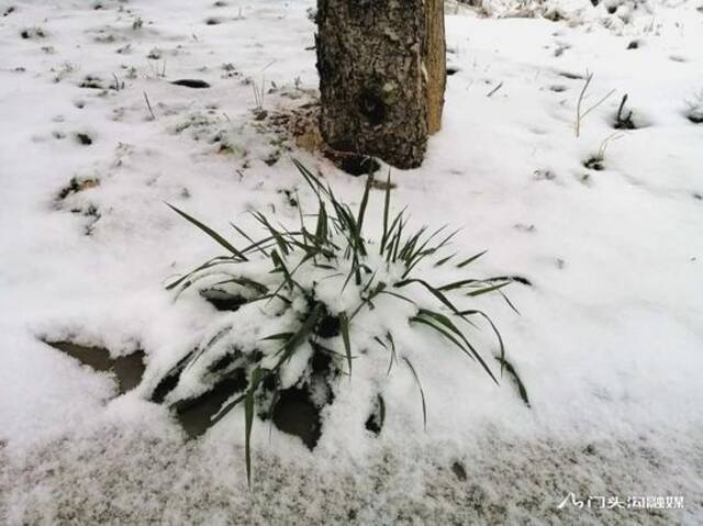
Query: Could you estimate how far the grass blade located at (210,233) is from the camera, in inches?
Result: 29.3
